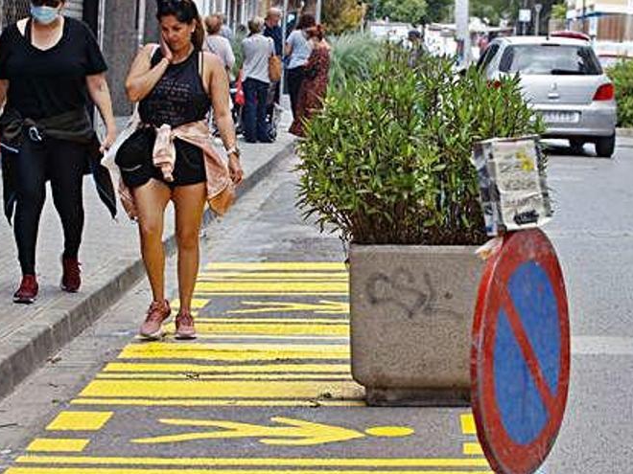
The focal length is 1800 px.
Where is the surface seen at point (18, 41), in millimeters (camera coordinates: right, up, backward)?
(-1668, 1096, -10061)

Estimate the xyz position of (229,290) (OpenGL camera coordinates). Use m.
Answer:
(-0.58, -0.36, -11.94)

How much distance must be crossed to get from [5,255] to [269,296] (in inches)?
74.6

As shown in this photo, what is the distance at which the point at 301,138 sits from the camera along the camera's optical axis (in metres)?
8.83

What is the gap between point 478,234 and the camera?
8.01 meters

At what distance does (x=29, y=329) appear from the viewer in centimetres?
918

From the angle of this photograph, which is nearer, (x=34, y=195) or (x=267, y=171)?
(x=34, y=195)

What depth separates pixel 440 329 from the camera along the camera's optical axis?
792cm

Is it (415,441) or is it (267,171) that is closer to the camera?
(415,441)

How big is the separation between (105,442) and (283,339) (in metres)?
2.60

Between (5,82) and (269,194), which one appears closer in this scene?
(5,82)

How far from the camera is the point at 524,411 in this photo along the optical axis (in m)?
4.78

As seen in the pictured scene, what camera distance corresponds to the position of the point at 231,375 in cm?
883

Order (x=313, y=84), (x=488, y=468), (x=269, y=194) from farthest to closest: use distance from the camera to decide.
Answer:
(x=313, y=84) → (x=269, y=194) → (x=488, y=468)

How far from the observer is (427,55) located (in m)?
9.03

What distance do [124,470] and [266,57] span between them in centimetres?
1766

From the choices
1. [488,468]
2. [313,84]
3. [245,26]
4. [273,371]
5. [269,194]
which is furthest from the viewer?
[245,26]

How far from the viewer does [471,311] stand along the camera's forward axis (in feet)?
26.0

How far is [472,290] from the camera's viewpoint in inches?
311

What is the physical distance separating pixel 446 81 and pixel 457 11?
30.5m

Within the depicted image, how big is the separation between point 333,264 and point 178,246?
3.75 m

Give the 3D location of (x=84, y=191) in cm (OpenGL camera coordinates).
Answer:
(-223, 43, -1732)

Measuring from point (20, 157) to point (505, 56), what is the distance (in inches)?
647
